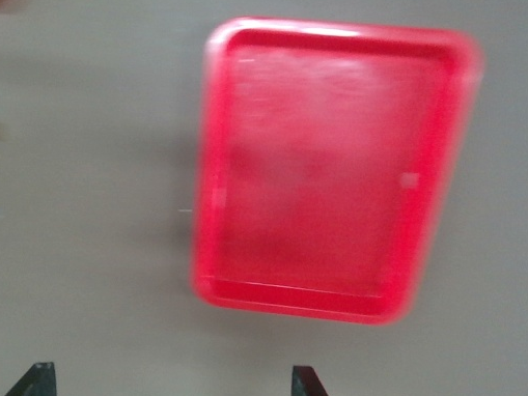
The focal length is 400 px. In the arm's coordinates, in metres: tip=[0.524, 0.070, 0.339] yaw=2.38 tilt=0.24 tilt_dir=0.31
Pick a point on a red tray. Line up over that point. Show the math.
Red tray: pixel (334, 120)
Where the gripper would land: (225, 187)
Offset right in the picture: about 0.120 m
Offset up in the picture: about 0.078 m
Picture right, in the arm's axes = (cos(yaw), sin(yaw)) = (cos(2.38), sin(2.38)) = (-0.724, 0.690)
Picture up, in the arm's axes = (-sin(yaw), cos(yaw)) = (-0.690, -0.724)
Move = offset right * picture right + offset up * picture up = 0.120 * (-0.724, 0.690) + 0.078 * (-0.690, -0.724) = (-0.141, 0.026) m
Goal = tip + move = (0.524, 0.070) + (-0.141, 0.026) = (0.383, 0.096) m
Distance to move = sqrt((-0.141)^2 + 0.026^2) = 0.143 m
Already lined up (within 0.02 m)? 0.143 >= 0.02, so no
